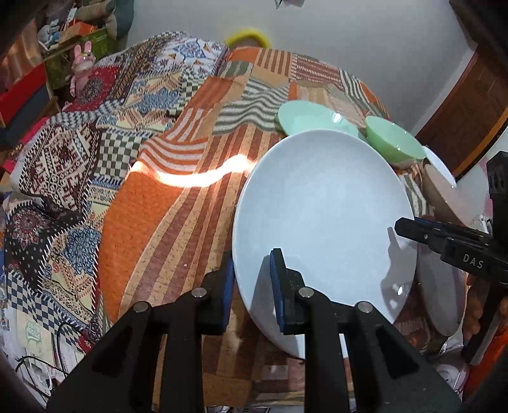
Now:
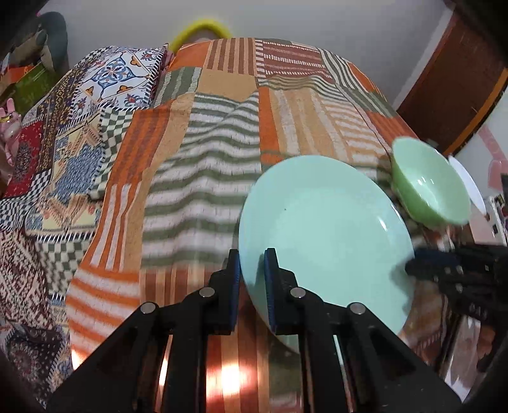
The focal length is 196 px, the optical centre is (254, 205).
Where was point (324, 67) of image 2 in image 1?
[340, 81]
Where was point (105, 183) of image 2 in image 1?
[182, 107]
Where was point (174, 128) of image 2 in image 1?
[235, 90]
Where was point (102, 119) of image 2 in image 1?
[183, 74]
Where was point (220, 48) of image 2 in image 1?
[267, 54]
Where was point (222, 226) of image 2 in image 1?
[265, 118]
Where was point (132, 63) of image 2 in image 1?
[204, 48]
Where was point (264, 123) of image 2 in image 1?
[290, 96]
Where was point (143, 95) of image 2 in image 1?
[210, 71]
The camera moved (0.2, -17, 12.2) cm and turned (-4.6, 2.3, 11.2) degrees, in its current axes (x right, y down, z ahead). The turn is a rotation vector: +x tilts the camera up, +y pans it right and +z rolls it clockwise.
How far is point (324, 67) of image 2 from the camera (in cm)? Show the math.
Same point in image 1: (340, 81)
Lens distortion: too large to triangulate
Estimated depth ~ 40.6 cm
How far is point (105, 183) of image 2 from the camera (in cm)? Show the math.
Same point in image 1: (182, 107)
Lens distortion: too large to triangulate
Estimated depth ~ 21.5 cm
